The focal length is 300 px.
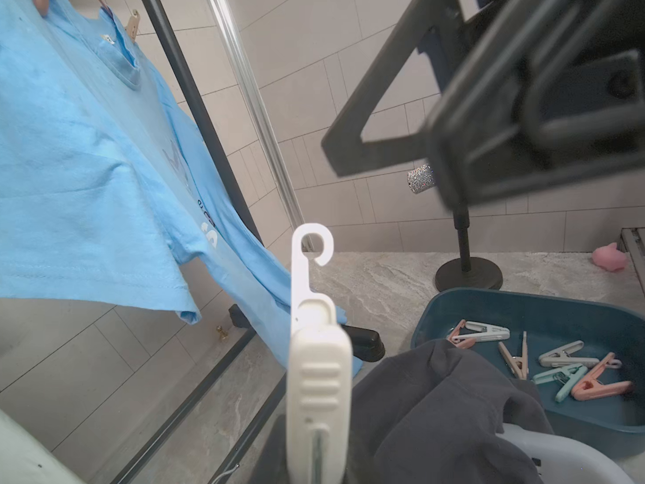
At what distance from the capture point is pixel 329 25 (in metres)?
0.642

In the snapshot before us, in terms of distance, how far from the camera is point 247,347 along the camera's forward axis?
1.981 ft

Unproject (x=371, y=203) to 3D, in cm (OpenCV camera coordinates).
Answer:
(12.5, -9.0, 78.2)

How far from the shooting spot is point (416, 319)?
1.713ft

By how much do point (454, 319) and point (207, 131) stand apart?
0.476m

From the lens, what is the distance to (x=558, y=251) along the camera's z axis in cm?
61.0

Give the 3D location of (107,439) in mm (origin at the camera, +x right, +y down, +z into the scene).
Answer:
(-383, 329, 501)

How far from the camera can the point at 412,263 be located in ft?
2.183

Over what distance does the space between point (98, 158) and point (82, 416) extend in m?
0.498

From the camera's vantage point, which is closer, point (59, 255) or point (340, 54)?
point (59, 255)

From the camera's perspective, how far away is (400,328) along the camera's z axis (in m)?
0.518

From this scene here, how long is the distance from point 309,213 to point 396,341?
1.630ft

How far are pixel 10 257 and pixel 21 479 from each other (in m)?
0.216

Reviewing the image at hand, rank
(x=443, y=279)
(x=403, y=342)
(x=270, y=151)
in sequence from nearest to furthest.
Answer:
1. (x=403, y=342)
2. (x=443, y=279)
3. (x=270, y=151)

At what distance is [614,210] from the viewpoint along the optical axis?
0.543 meters

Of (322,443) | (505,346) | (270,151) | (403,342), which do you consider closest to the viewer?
(322,443)

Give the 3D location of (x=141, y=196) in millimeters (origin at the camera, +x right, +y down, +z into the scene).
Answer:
(-130, -30, 210)

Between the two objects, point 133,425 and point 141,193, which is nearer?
point 141,193

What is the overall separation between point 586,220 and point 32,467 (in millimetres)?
858

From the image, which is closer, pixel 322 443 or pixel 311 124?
pixel 322 443

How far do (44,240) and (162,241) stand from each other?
75 millimetres

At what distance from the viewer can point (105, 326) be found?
510mm

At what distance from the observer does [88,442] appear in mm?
481
